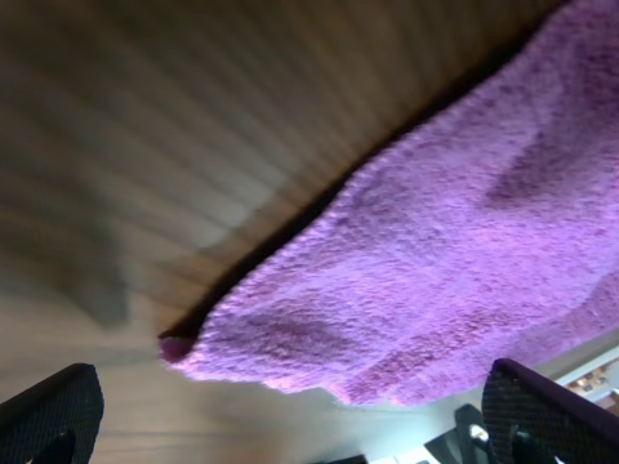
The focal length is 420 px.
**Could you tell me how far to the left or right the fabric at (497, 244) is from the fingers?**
7.2cm to the right

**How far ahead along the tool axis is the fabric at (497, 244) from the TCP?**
Approx. 5.3cm

